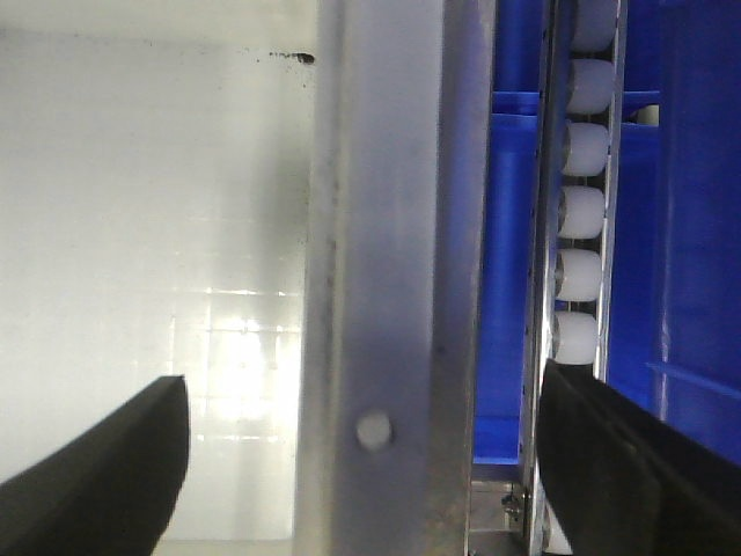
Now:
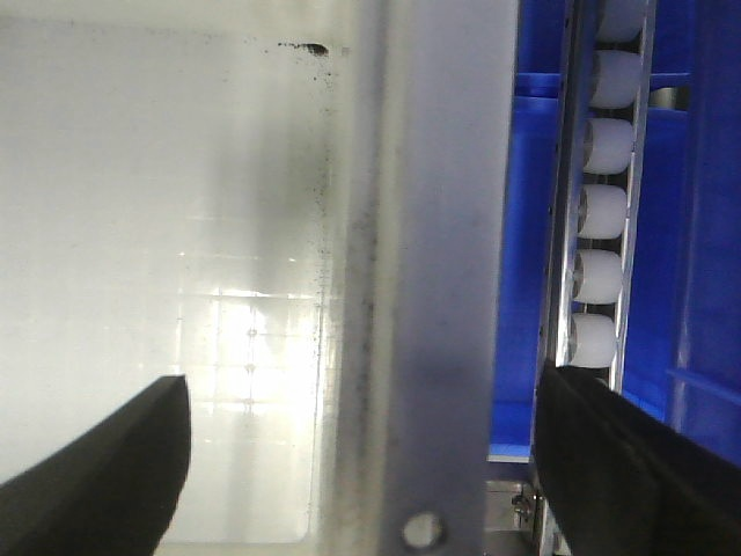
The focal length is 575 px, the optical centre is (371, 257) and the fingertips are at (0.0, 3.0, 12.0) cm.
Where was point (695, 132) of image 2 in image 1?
[667, 133]
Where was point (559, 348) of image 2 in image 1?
[543, 345]
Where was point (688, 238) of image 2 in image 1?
[664, 236]
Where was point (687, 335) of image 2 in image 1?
[666, 330]
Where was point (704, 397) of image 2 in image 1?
[682, 387]
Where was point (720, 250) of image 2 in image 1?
[696, 249]
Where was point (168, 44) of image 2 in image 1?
[165, 55]
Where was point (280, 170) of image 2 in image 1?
[271, 173]
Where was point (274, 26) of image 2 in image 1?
[266, 36]
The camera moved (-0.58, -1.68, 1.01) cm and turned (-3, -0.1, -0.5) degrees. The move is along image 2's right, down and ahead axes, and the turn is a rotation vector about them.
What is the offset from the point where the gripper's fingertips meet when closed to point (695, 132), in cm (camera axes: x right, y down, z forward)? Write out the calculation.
Same point in image 1: (667, 133)
Lens distortion: small
With the camera's turn undone = (667, 133) rotated by (3, 0.1, 0.5) degrees = (673, 104)
Parallax in y = 104 - 132 = -28 px
Pixels from centre = 104 - 257 = -153 px
Depth = (focal length * move down - pixels from centre * move ahead) / parallax = (575 * (-1.68) - (-153) * 1.01) / (-28) = (-966 - (-154.53)) / (-28) = -811.47 / (-28) = 29.0 cm
Right of the camera ~ 16.1 cm
Down from the camera ~ -6.2 cm
From the fingertips = (right, down, depth) - fingertips = (16.1, -6.2, 29.0) - (0.0, 3.0, 12.0) = (16.1, -9.2, 17.0) cm
Would the fingertips close on that exact spot? no
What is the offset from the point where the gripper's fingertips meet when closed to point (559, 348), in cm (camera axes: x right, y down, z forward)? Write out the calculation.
Same point in image 1: (543, 345)
Lens distortion: small
With the camera's turn undone = (543, 345) rotated by (3, 0.1, 0.5) degrees = (542, 316)
Parallax in y = 316 - 348 = -32 px
Pixels from centre = 316 - 257 = 59 px
Depth = (focal length * move down - pixels from centre * move ahead) / parallax = (575 * (-1.68) - 59 * 1.01) / (-32) = (-966 - 59.59) / (-32) = -1025.59 / (-32) = 32.0 cm
Right of the camera = (x - centre x) * depth / focal length = (559 - 371) * 32.0 / 575 = 10.5 cm
Down from the camera = (y - centre y) * depth / focal length = (348 - 257) * 32.0 / 575 = 5.1 cm
From the fingertips = (right, down, depth) - fingertips = (10.5, 5.1, 32.0) - (0.0, 3.0, 12.0) = (10.5, 2.1, 20.0) cm
Would the fingertips close on that exact spot? no
